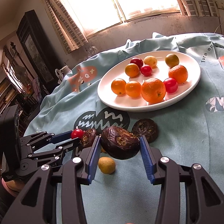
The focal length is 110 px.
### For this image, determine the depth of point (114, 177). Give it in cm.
approx. 14.7 centimeters

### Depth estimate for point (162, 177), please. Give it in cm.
approx. 6.2 centimeters

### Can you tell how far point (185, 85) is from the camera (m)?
approx. 0.185 meters

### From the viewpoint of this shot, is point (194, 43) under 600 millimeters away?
yep

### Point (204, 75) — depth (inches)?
approx. 6.5 inches

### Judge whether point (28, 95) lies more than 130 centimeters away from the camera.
yep

